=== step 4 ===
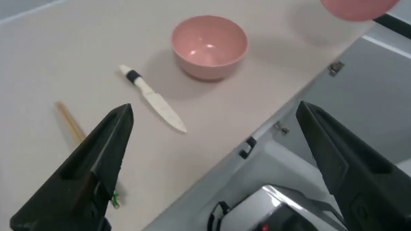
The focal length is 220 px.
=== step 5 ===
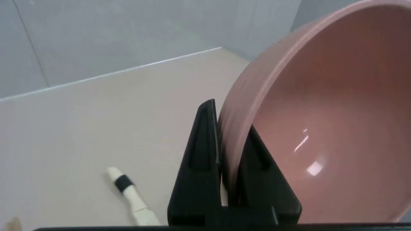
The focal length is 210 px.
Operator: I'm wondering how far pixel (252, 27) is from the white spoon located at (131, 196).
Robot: approx. 903 millimeters
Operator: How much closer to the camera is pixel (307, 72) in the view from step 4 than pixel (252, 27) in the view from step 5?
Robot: 471 millimeters
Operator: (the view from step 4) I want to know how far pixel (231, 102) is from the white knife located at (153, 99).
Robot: approx. 149 millimeters
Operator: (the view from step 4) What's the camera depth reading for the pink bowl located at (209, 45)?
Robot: approx. 495 millimeters
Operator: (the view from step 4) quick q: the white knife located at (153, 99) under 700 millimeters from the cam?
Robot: yes
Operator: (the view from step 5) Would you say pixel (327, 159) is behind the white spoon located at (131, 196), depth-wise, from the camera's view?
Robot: no
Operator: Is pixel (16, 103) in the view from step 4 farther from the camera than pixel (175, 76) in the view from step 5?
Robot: no
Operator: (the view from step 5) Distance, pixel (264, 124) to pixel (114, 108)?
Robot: approx. 447 millimeters
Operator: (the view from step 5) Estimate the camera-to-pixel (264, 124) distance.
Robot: approx. 145 millimeters
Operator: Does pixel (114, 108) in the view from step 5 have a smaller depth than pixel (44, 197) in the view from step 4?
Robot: no
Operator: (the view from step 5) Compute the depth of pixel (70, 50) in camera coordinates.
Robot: approx. 509 millimeters
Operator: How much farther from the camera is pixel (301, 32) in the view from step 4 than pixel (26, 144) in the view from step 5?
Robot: 193 millimeters
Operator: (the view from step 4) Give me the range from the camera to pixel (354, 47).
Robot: approx. 628 millimeters
